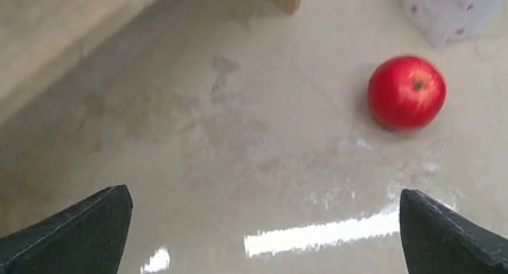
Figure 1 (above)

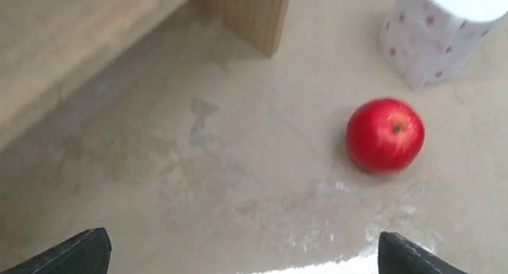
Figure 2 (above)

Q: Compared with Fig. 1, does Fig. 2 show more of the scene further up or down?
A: up
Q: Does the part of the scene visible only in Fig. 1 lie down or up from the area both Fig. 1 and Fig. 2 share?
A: down
